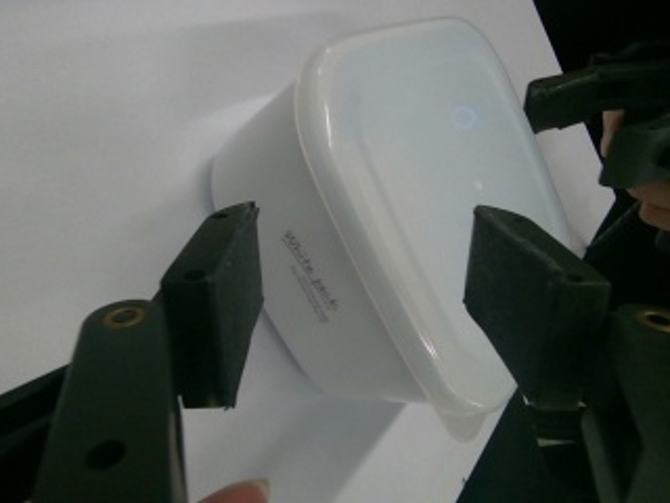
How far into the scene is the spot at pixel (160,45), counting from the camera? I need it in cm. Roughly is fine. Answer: approx. 15 cm
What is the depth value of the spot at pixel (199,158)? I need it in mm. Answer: approx. 155 mm
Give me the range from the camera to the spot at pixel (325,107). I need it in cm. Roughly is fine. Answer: approx. 10 cm
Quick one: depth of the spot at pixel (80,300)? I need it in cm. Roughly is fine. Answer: approx. 12 cm
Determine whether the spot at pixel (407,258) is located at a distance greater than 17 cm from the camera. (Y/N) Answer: N
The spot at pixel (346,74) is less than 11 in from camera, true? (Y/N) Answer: Y
